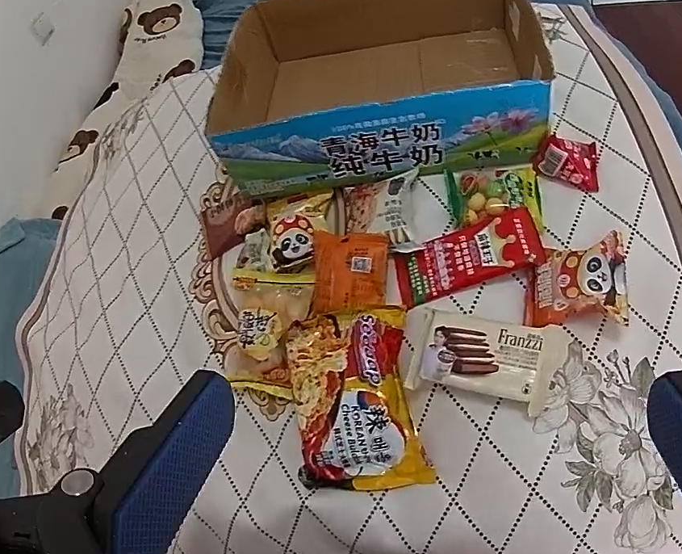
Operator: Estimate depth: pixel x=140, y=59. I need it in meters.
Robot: 1.369 m
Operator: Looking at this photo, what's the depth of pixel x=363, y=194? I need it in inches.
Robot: 19.2 in
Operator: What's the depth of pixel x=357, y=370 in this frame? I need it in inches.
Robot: 16.7 in
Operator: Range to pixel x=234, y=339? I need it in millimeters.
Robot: 514 mm
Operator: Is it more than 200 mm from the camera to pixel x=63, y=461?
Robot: yes
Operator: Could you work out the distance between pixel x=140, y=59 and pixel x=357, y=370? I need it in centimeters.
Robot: 137.2 cm
